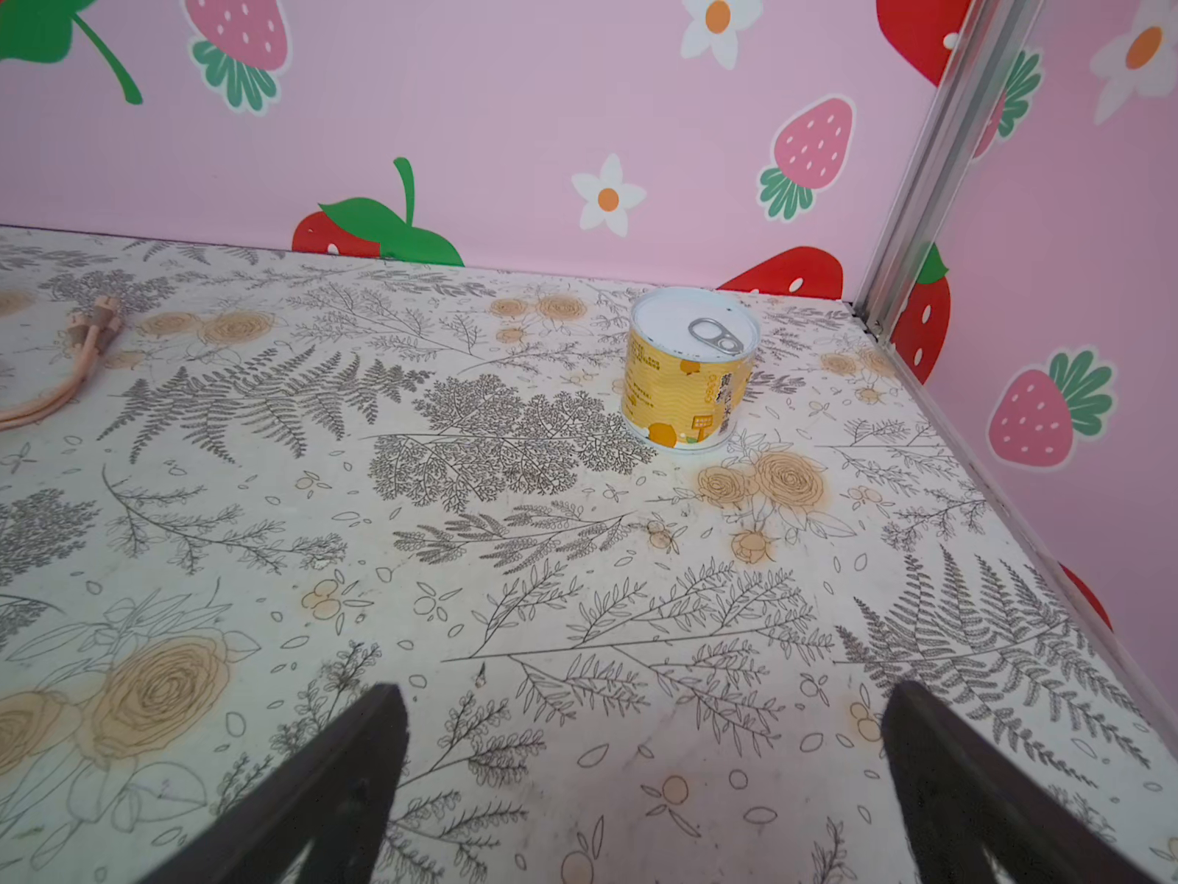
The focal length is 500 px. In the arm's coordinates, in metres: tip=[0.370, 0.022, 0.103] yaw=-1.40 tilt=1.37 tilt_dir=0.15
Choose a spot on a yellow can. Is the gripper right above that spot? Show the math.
Yellow can: pixel (688, 370)
Spot straight below the gripper: (603, 861)
Error right in the image ≈ 0.030 m
Error up in the image ≈ 0.174 m
Image right, in the arm's axes = (cos(yaw), sin(yaw)) = (cos(-1.40), sin(-1.40)) = (0.170, -0.985)
Image up, in the arm's axes = (-sin(yaw), cos(yaw)) = (0.985, 0.170)
Move = error right * image right + error up * image up = 0.030 * (0.170, -0.985) + 0.174 * (0.985, 0.170) = (0.176, 0.000) m
New position = tip + move = (0.370, 0.022) + (0.176, 0.000) = (0.546, 0.022) m
Distance to move = sqrt(0.176^2 + 0.000^2) = 0.176 m
Lined up (within 0.02 m)? 0.176 >= 0.02, so no
